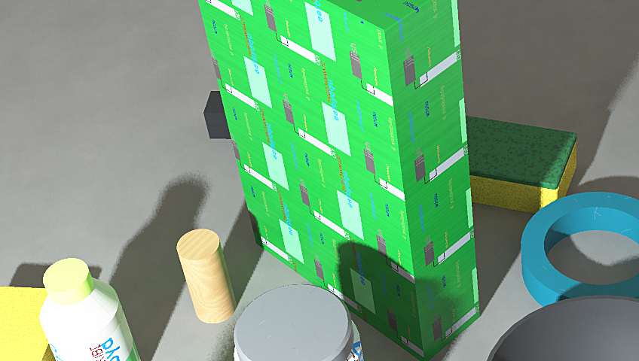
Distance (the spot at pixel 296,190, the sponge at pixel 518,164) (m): 0.185
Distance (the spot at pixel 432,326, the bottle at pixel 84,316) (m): 0.231
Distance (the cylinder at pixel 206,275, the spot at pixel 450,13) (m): 0.284
